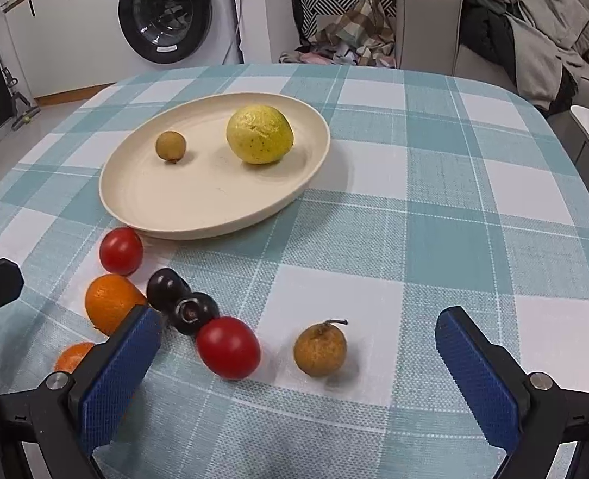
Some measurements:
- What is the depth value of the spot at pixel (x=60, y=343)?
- 174 millimetres
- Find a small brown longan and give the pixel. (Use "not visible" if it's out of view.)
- (x=170, y=145)
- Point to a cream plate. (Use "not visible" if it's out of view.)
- (x=186, y=212)
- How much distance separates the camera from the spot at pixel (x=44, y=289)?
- 203 millimetres
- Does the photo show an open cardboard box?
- nope
